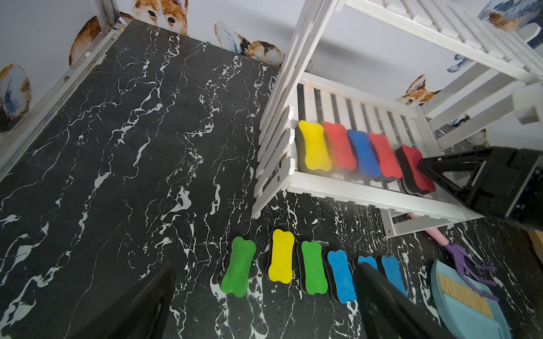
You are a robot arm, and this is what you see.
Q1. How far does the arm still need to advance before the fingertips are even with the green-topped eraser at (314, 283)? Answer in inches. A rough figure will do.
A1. Approximately 5 in.

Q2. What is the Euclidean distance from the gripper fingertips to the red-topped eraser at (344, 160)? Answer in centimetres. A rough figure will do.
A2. Around 19 cm to the red-topped eraser at (344, 160).

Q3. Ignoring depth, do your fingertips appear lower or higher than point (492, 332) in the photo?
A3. In the photo, the fingertips appear higher than point (492, 332).

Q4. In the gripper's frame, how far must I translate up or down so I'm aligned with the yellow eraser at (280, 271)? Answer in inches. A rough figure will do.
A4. The TCP, moving up or down in the end effector's frame to center on the yellow eraser at (280, 271), needs to go 7 in down.

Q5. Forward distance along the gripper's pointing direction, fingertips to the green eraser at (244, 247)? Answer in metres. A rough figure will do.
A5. About 0.14 m along the axis.

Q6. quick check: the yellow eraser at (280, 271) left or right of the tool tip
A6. Right, judging by the image.

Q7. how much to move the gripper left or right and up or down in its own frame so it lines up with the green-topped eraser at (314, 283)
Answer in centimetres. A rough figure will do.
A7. It's 8 cm to the right and 20 cm down in the gripper's frame.

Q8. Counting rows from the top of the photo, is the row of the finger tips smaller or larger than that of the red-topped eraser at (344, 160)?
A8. The row number is larger for the finger tips.

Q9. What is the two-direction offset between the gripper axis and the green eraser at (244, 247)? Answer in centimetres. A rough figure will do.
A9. To center the green eraser at (244, 247) on the tool axis, the gripper moves 3 cm to the left and 14 cm down.

